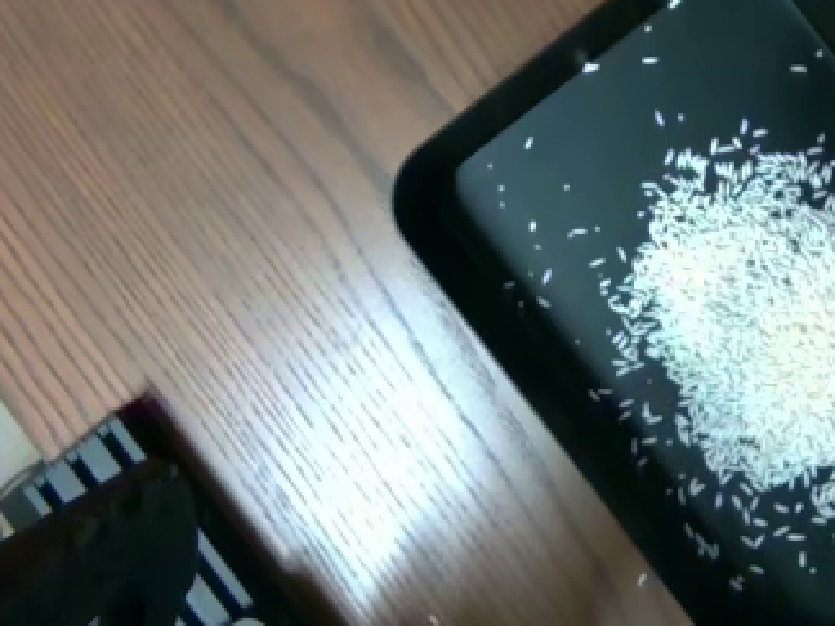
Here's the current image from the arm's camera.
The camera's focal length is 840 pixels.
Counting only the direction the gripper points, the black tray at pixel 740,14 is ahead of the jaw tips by 27cm.
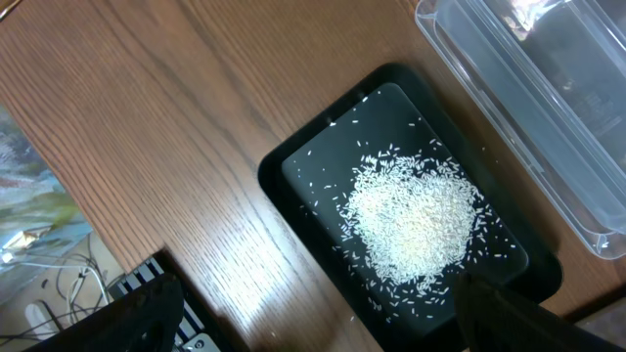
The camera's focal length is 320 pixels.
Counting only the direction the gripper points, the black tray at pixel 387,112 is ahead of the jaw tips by 27cm.
